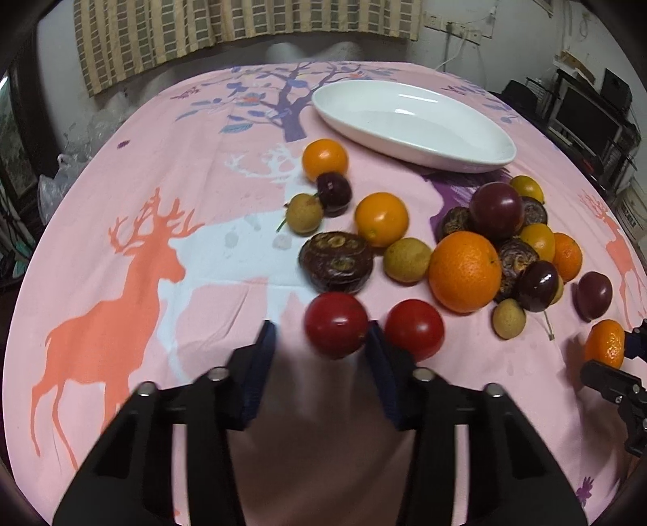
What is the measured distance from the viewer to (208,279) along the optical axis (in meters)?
0.143

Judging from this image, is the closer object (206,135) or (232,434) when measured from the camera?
(232,434)

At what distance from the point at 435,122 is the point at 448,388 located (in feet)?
1.123

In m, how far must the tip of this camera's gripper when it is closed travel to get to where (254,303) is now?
0.039

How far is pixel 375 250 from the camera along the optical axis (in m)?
0.154

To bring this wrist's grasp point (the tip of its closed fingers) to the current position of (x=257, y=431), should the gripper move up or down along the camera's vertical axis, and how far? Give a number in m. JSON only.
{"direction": "down", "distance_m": 0.042}

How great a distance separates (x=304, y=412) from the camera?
0.102 metres

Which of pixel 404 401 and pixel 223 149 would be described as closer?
pixel 404 401

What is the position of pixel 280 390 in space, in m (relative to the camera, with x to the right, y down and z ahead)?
(-0.019, 0.060, 0.108)

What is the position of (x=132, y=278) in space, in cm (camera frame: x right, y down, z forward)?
(-13.1, 0.9, 13.7)

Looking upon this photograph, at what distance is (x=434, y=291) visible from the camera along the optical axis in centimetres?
12.8

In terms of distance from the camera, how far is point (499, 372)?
0.105m

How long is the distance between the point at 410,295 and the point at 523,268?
0.258 ft

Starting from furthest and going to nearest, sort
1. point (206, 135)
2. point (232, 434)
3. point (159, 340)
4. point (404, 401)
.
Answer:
1. point (206, 135)
2. point (159, 340)
3. point (232, 434)
4. point (404, 401)

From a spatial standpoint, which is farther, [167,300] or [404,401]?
[167,300]

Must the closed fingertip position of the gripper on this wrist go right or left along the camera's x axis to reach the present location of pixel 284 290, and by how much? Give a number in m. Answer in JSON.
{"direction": "left", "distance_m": 0.020}

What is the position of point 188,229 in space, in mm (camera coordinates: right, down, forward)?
(-98, -27, 165)

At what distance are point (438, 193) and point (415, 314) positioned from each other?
0.417 ft

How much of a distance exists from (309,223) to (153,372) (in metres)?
0.130

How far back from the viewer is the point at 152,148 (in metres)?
0.244

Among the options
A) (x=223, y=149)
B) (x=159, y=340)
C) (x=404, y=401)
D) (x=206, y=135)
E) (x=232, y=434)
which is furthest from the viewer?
(x=206, y=135)

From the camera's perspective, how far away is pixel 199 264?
0.149 metres

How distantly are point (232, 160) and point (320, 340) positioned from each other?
0.640ft

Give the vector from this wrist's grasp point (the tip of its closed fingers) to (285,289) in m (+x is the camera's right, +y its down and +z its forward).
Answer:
(-0.019, -0.021, 0.010)

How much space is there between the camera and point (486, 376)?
105 mm

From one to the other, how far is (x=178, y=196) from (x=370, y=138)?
173mm

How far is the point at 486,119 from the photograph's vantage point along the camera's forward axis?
10.01 inches
